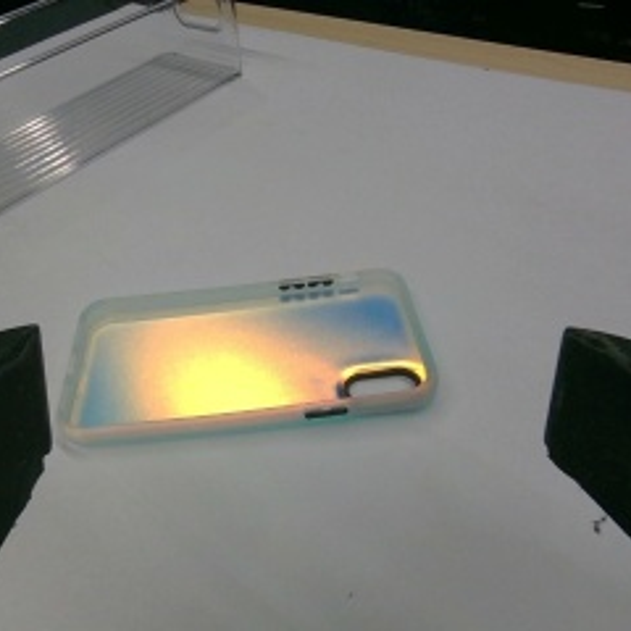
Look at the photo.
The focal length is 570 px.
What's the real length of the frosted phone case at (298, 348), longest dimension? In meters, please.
Best guess, 0.150 m.
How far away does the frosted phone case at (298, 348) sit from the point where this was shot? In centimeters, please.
24.3 cm.
